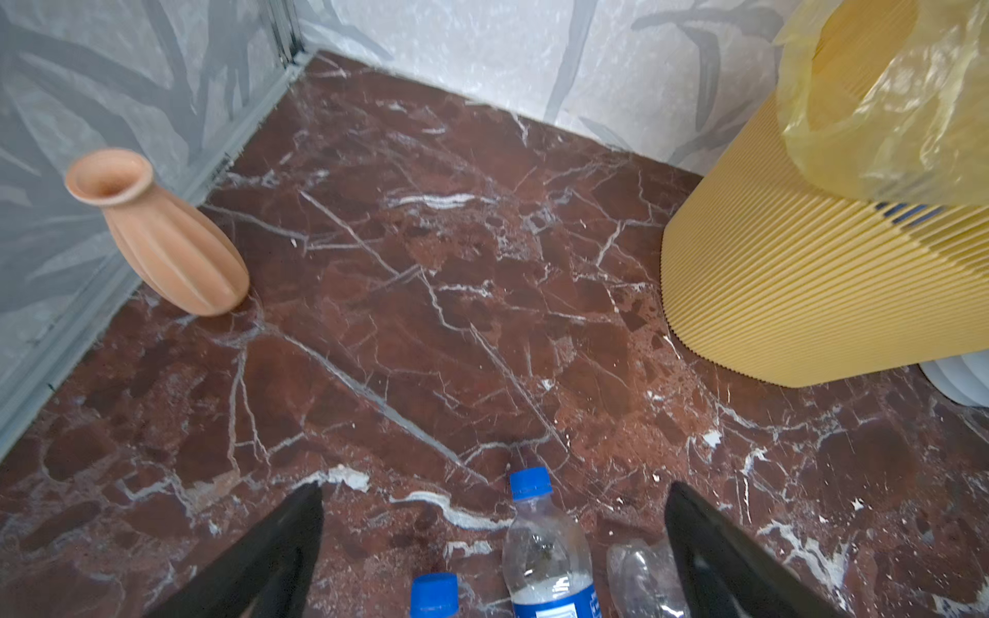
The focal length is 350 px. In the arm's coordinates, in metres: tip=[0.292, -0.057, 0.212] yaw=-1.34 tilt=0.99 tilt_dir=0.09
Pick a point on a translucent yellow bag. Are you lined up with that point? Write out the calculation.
Translucent yellow bag: pixel (884, 67)
Going straight down, the gripper lands at: (433, 512)
Error right in the picture: about 0.189 m
Error up in the picture: about 0.180 m
Picture right, in the arm's axes = (cos(yaw), sin(yaw)) = (cos(-1.34), sin(-1.34)) = (0.229, -0.973)
Picture up, in the arm's axes = (-sin(yaw), cos(yaw)) = (0.973, 0.229)
Move = error right * picture right + error up * picture up = 0.189 * (0.229, -0.973) + 0.180 * (0.973, 0.229) = (0.218, -0.143) m
New position = tip + move = (0.292, -0.057) + (0.218, -0.143) = (0.510, -0.200) m
Length of the move = sqrt(0.218^2 + (-0.143)^2) = 0.261 m
Lined up (within 0.02 m)? 0.261 >= 0.02, so no
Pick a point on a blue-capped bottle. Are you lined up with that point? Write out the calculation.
Blue-capped bottle: pixel (547, 571)
Going straight down, the gripper lands at: (433, 512)
Error right in the picture: about 0.071 m
Error up in the picture: about -0.031 m
Picture right, in the arm's axes = (cos(yaw), sin(yaw)) = (cos(-1.34), sin(-1.34)) = (0.229, -0.973)
Picture up, in the arm's axes = (-sin(yaw), cos(yaw)) = (0.973, 0.229)
Move = error right * picture right + error up * picture up = 0.071 * (0.229, -0.973) + (-0.031) * (0.973, 0.229) = (-0.014, -0.076) m
New position = tip + move = (0.292, -0.057) + (-0.014, -0.076) = (0.278, -0.133) m
Length of the move = sqrt((-0.014)^2 + (-0.076)^2) = 0.077 m
Lined up (within 0.02 m)? 0.077 >= 0.02, so no
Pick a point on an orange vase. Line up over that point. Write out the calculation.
Orange vase: pixel (173, 245)
Going straight down, the gripper lands at: (433, 512)
Error right in the picture: about -0.188 m
Error up in the picture: about 0.145 m
Picture right, in the arm's axes = (cos(yaw), sin(yaw)) = (cos(-1.34), sin(-1.34)) = (0.229, -0.973)
Picture up, in the arm's axes = (-sin(yaw), cos(yaw)) = (0.973, 0.229)
Move = error right * picture right + error up * picture up = -0.188 * (0.229, -0.973) + 0.145 * (0.973, 0.229) = (0.098, 0.216) m
New position = tip + move = (0.292, -0.057) + (0.098, 0.216) = (0.390, 0.159) m
Length of the move = sqrt(0.098^2 + 0.216^2) = 0.237 m
Lined up already (within 0.02 m)? 0.237 >= 0.02, so no
